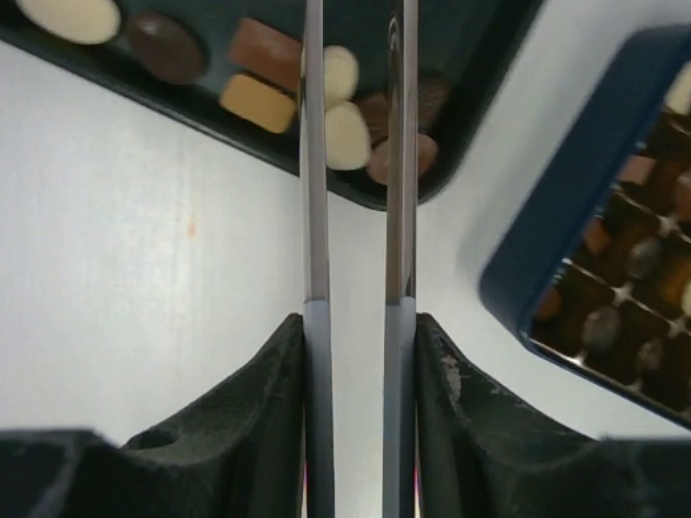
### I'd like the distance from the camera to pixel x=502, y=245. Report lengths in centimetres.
The distance between the lens and pixel x=502, y=245 is 32.4 centimetres.

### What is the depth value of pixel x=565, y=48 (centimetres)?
Looking through the camera, pixel x=565, y=48 is about 30.0 centimetres away.

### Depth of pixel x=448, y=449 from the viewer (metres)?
Pixel x=448, y=449 appears at a camera distance of 0.071 metres.

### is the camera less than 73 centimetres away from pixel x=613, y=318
yes

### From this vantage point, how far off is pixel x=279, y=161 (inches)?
The range from the camera to pixel x=279, y=161 is 10.7 inches.

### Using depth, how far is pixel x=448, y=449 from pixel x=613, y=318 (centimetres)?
The 3D distance between pixel x=448, y=449 and pixel x=613, y=318 comes to 29.4 centimetres.

